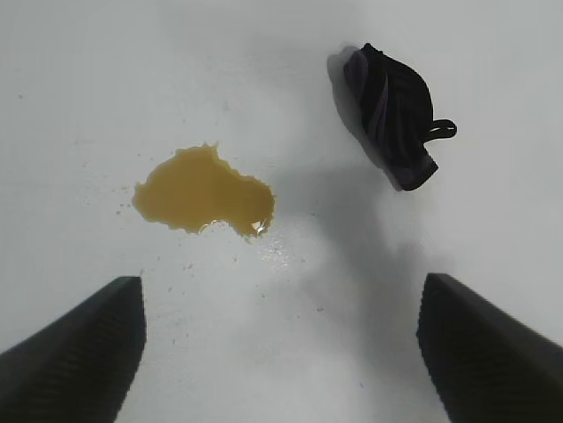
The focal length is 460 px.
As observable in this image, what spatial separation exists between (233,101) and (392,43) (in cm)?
16.2

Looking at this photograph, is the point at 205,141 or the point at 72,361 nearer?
the point at 72,361

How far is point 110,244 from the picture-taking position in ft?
1.007

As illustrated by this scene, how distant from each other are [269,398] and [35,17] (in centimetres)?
30.5

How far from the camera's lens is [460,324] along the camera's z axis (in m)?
0.101

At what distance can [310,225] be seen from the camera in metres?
0.363

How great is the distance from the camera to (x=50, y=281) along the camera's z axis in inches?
11.20

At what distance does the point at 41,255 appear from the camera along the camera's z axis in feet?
0.930

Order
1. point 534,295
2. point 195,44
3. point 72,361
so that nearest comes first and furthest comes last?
point 72,361 → point 195,44 → point 534,295

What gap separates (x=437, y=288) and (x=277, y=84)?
0.900 feet

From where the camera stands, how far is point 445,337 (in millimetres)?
109

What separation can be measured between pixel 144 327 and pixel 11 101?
0.227 metres

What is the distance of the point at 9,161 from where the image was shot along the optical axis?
280 millimetres

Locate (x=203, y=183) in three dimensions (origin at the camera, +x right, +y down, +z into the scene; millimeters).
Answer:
(-59, -21, 345)

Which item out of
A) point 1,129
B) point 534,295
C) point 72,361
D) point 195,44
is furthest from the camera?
point 534,295

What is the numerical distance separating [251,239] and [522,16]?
1.385 feet

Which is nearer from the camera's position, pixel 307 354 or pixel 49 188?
pixel 49 188

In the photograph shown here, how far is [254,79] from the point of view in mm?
352

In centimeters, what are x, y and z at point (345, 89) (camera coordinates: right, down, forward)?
(5.3, -10.2, 38.0)

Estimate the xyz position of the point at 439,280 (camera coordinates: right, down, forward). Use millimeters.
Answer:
(39, 17, 113)

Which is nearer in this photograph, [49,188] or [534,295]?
[49,188]

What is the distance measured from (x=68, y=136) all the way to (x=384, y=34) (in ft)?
0.897

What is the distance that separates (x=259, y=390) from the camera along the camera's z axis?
35.0 centimetres
